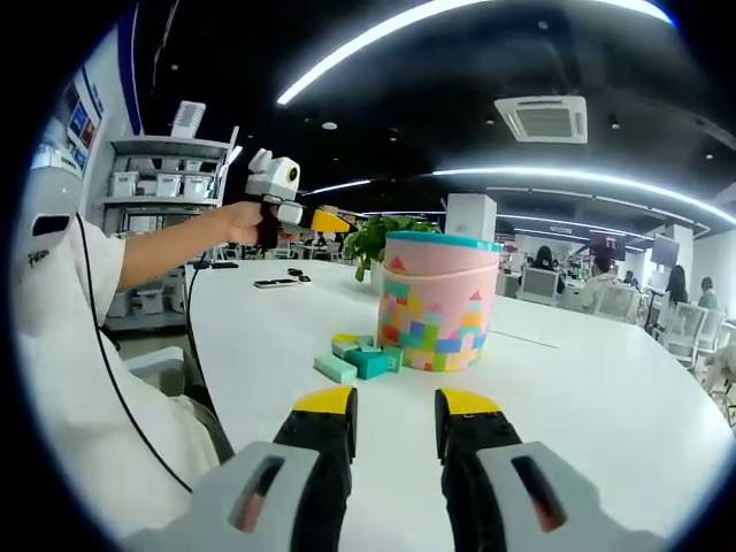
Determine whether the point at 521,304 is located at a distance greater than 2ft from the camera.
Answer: Yes
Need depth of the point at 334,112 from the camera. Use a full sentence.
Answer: The point at 334,112 sits 8.6ft from the camera.
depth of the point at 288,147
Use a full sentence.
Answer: Looking through the camera, the point at 288,147 is about 12.2ft away.
